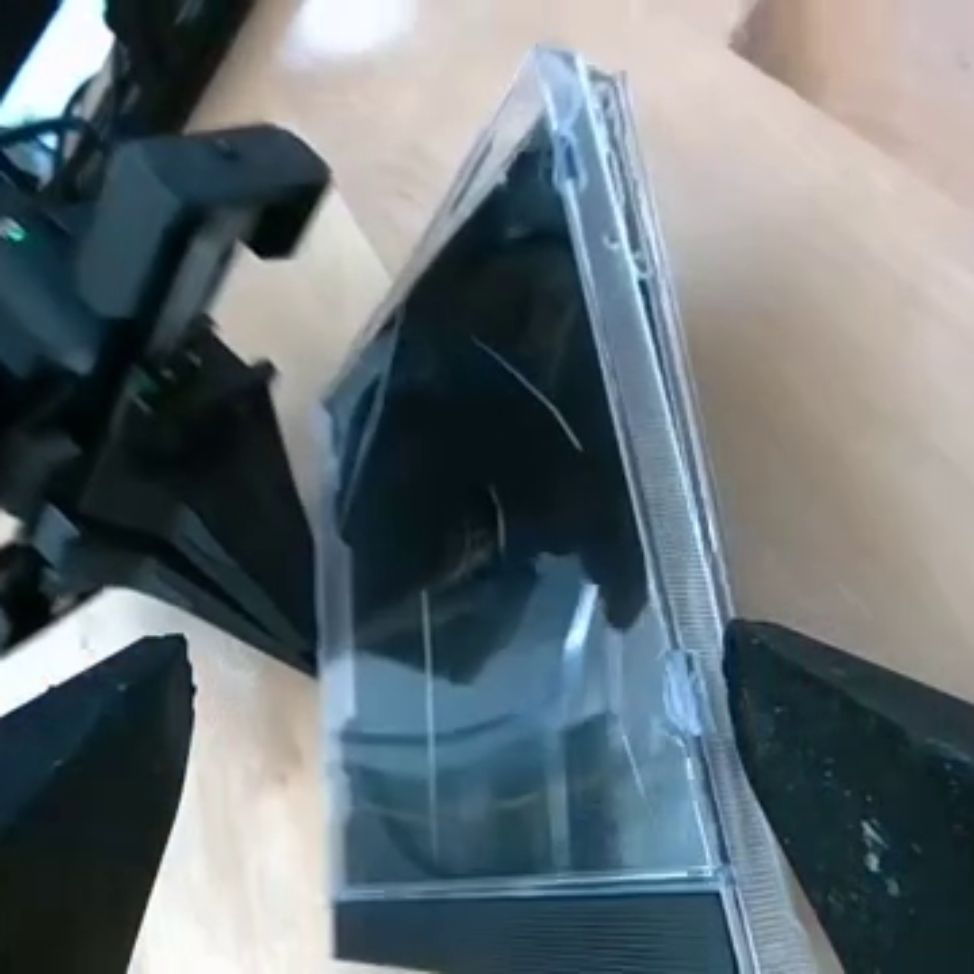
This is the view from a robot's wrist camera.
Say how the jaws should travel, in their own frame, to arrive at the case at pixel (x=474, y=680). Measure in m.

Right: 0.011 m, then down: 0.038 m, then forward: 0.055 m.

